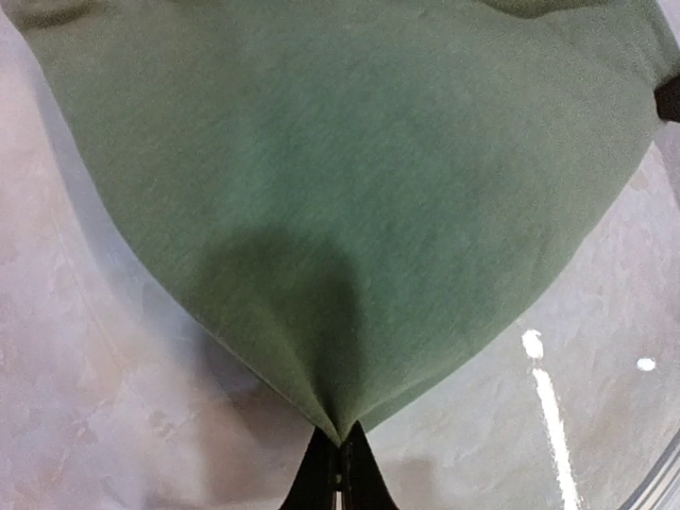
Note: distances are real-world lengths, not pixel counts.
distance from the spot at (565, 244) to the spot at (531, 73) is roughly 7 cm
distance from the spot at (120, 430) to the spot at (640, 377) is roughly 24 cm
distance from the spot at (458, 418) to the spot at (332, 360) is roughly 6 cm
